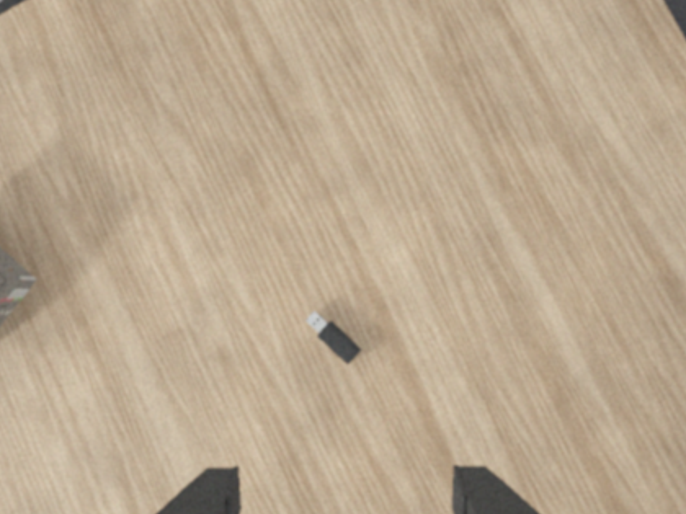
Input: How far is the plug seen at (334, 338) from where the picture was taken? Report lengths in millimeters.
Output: 395 millimetres
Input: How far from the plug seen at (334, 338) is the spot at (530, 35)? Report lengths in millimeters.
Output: 233 millimetres
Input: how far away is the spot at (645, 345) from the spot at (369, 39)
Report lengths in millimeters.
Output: 262 millimetres
